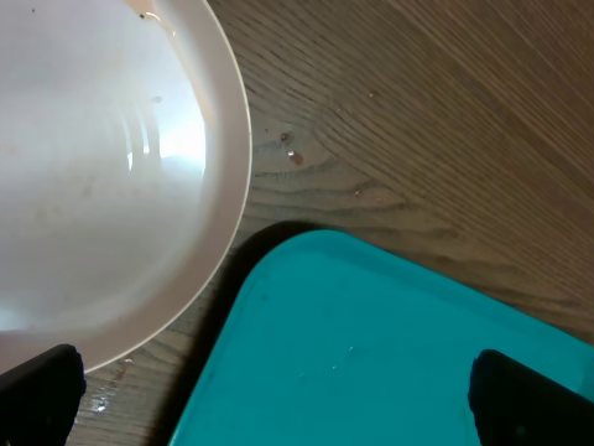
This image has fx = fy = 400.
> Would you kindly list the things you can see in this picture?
Pale round plate, flat teal object, wooden surface, black gripper tips
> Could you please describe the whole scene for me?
A shiny, pale round plate sits at the upper left on a dark, grained wooden surface. A flat teal object with a rounded corner lies beside it, and two black gripper tips show at the lower edges. There are a few small wet-looking spots on the wood and some marks on the plate.
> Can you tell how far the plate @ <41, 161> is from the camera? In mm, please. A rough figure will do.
approx. 163 millimetres
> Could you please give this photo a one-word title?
Tabletop
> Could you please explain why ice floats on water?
Ice floats because it is less dense than liquid water.
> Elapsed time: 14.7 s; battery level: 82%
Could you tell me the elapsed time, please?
14.7 s
